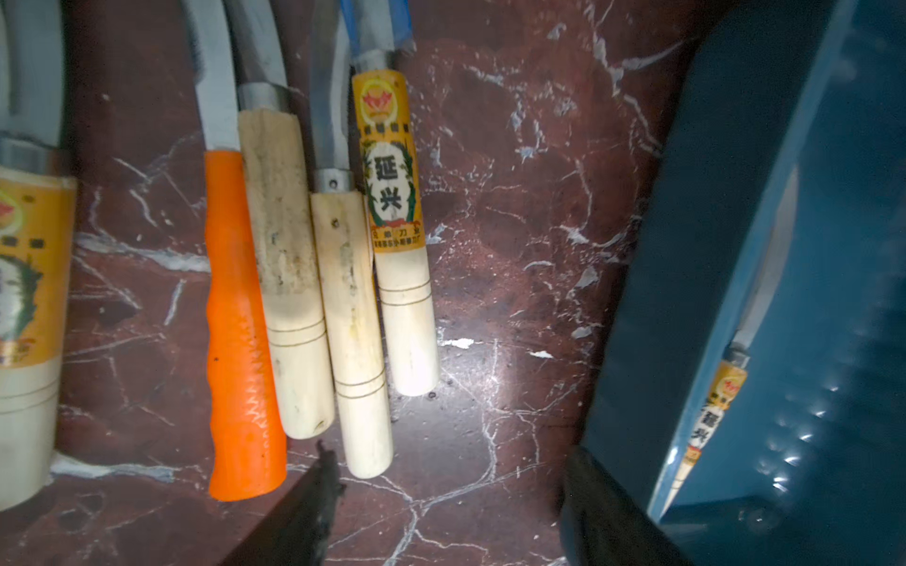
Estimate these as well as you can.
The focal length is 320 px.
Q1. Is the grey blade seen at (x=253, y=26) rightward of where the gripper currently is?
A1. no

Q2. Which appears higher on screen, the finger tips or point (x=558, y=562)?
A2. the finger tips

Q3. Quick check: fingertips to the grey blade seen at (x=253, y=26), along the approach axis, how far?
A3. roughly 7.9 cm

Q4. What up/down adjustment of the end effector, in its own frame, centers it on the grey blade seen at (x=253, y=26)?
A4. up: 11.4 cm

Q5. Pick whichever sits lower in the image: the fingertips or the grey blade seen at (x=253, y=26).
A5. the fingertips

